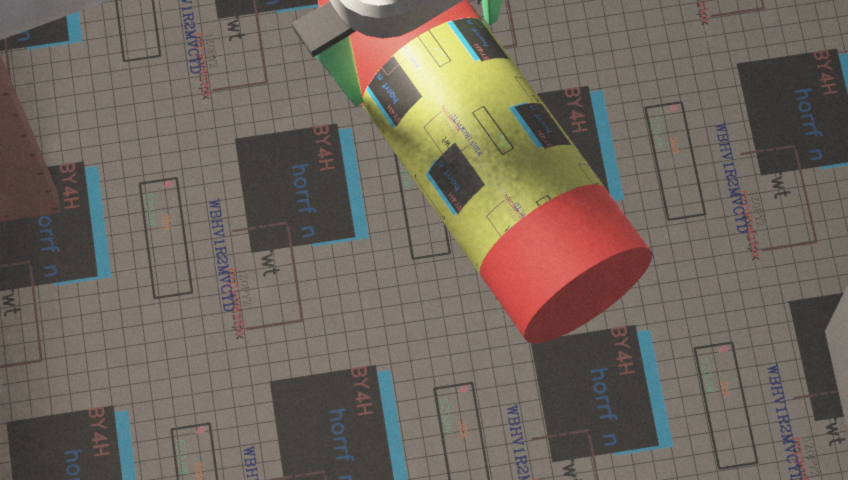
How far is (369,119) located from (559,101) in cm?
18.7

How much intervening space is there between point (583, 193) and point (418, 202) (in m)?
1.184

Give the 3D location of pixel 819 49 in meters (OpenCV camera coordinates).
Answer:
(0.390, -0.188, 2.433)

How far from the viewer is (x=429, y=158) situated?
1222 millimetres

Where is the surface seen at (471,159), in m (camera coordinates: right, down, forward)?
(0.023, -0.039, 1.208)

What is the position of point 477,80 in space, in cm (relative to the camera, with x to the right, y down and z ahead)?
(2.6, -7.9, 122.1)

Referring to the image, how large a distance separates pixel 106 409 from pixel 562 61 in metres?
0.561

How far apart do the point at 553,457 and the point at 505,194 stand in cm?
112.4

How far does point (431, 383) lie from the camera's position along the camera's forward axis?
2321 millimetres

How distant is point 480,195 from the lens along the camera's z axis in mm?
1204

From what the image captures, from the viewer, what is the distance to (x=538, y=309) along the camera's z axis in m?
1.188

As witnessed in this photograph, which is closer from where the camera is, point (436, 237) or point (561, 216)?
point (561, 216)

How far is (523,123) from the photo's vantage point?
1214 millimetres

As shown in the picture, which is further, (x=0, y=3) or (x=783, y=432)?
(x=783, y=432)

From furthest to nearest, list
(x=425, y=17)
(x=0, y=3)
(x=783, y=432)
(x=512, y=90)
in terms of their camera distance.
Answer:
(x=783, y=432) > (x=512, y=90) > (x=425, y=17) > (x=0, y=3)

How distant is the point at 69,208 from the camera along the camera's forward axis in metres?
2.382

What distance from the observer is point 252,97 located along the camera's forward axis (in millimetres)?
2420

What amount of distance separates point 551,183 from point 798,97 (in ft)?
4.134

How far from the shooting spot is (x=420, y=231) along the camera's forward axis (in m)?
2.372

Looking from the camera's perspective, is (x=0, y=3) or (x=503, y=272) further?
(x=503, y=272)

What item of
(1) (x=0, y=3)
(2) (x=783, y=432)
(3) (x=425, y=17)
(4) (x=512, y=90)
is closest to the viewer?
(1) (x=0, y=3)

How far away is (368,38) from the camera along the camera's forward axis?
4.067 feet

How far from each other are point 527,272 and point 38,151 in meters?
1.150
